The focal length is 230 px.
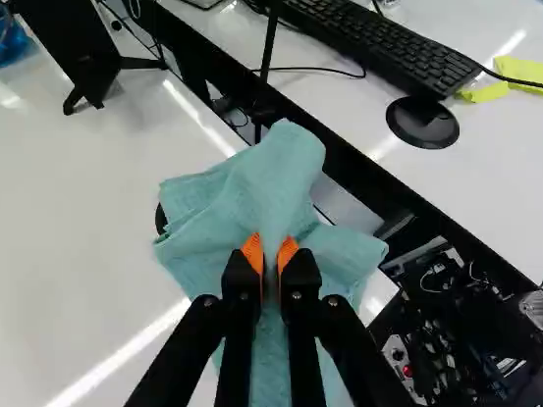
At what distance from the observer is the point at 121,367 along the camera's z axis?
18.4cm

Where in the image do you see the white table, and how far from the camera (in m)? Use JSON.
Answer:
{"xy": [54, 203], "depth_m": 0.250}

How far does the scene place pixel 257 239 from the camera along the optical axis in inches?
6.31

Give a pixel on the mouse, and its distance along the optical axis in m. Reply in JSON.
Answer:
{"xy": [422, 123], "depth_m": 0.294}

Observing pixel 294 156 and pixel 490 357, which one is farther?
pixel 490 357

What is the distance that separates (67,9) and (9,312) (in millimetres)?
276

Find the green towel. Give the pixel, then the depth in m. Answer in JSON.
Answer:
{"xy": [284, 178], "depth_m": 0.175}

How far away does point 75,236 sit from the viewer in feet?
0.765

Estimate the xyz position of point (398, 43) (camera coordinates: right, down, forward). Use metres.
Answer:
(0.180, -0.227, 0.331)

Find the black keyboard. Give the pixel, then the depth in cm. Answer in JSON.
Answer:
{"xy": [357, 30], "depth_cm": 34.0}

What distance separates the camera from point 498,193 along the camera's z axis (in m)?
0.254

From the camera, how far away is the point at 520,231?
23.5cm

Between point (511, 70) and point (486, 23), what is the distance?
0.472 ft

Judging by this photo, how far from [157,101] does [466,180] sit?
1.302 ft

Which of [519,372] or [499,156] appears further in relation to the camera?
[519,372]

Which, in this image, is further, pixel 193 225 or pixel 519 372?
pixel 519 372

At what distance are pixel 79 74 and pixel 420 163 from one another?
372 millimetres

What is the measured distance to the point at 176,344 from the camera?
0.102 meters

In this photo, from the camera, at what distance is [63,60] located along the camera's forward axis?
8.12 inches

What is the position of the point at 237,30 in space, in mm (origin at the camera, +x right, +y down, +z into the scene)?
(-57, -288, 387)

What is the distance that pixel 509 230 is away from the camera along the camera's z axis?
0.771 ft
